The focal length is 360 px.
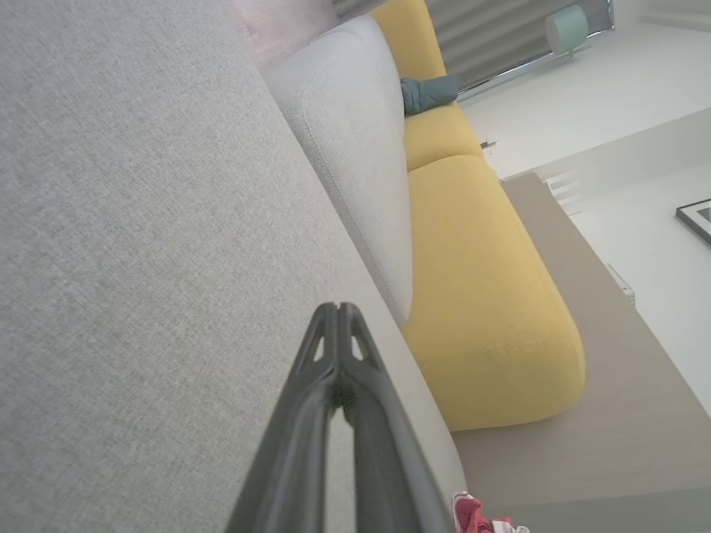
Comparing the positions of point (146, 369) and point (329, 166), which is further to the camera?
point (329, 166)

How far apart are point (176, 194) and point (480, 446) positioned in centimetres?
98.1

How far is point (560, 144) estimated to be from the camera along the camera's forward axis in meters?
1.97

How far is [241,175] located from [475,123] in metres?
2.81

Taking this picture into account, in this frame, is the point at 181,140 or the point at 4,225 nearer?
the point at 4,225

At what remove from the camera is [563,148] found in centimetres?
192.4

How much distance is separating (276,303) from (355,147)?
511 mm

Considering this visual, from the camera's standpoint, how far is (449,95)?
7.460ft

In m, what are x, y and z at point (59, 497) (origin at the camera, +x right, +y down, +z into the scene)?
(-0.103, 0.081, 0.112)

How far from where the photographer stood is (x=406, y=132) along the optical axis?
2096 millimetres

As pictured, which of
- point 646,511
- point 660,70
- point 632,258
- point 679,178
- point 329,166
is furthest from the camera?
point 660,70

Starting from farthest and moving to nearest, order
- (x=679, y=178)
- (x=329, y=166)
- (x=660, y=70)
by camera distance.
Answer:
(x=660, y=70) → (x=679, y=178) → (x=329, y=166)

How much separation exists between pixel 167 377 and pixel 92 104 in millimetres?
134

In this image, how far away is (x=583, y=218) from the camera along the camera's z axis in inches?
73.92

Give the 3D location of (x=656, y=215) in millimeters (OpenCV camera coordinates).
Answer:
(1366, -231, 1682)

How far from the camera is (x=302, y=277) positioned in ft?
0.97

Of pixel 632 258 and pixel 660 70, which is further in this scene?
pixel 660 70

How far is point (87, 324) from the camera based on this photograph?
0.14 meters

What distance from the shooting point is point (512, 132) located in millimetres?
2333

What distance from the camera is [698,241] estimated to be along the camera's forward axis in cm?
147.9

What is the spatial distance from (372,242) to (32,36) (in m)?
0.58

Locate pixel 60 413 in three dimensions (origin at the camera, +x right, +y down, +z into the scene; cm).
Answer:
(-10.6, 5.3, 11.9)

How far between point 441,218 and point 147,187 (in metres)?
1.14
